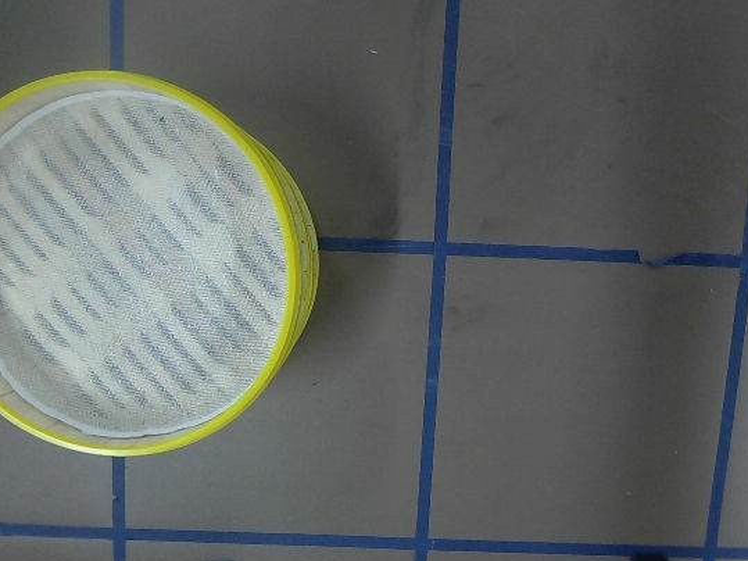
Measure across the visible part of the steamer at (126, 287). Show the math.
Actual size: about 21.9 cm
Edges: (126, 72), (126, 456)
Size in pixels = 456 - 72 = 384 px
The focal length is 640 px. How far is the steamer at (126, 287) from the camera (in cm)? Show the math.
Depth = focal length * actual size / size in pixels = 640 * 21.9 / 384 = 36.5 cm
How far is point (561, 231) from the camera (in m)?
0.488
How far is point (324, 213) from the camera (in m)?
0.483
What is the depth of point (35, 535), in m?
0.519
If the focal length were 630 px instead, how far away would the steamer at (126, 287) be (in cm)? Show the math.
Depth = focal length * actual size / size in pixels = 630 * 21.9 / 384 = 35.9 cm
